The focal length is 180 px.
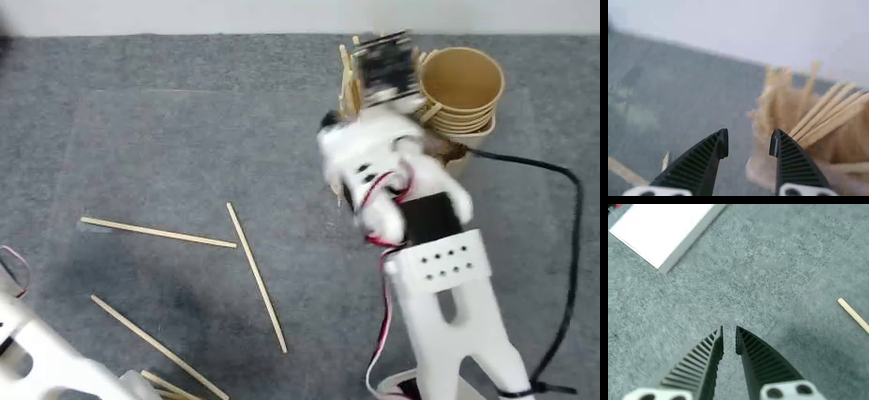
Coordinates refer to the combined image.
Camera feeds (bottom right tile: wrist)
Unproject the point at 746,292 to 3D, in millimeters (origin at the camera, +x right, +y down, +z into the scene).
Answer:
(11, -13, 233)

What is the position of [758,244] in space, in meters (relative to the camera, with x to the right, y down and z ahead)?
(0.028, -0.077, 0.246)

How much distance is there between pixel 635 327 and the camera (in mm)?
241

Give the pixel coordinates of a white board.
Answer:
[661, 233]

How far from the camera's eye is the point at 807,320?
0.705 ft

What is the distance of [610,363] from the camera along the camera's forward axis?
0.233 metres

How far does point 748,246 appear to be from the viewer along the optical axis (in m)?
0.248

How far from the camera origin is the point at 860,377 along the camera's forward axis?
0.194 metres

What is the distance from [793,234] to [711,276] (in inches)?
4.81

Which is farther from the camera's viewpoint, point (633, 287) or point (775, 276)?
point (633, 287)

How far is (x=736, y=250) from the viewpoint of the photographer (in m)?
0.249

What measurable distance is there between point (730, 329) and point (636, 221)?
0.199 m

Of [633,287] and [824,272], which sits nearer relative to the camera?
[824,272]

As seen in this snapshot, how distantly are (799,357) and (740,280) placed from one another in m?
0.115

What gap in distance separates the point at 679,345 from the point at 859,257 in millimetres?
245

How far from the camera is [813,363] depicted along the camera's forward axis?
20.3cm

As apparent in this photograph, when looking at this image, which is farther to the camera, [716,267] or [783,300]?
[716,267]

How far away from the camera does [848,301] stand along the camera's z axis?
0.703 feet
